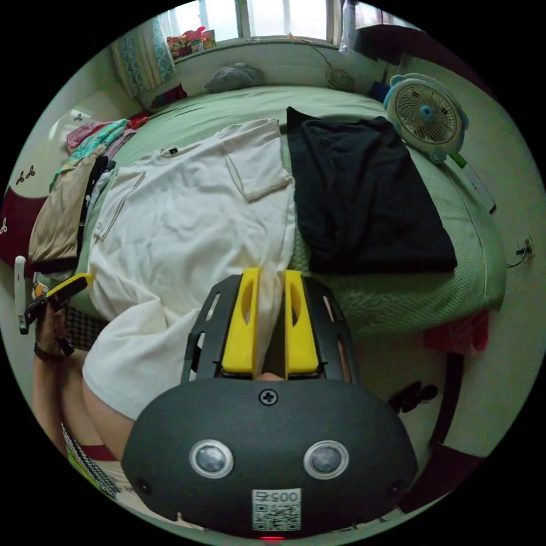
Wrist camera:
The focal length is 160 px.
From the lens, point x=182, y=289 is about 18.5 cm away.
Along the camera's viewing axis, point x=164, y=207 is 23.4 cm out.
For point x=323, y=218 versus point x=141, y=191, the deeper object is point x=141, y=191.
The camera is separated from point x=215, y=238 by 19.6 cm.
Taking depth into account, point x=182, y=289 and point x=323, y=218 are 19.7 cm apart.
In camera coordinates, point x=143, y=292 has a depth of 18.6 cm.
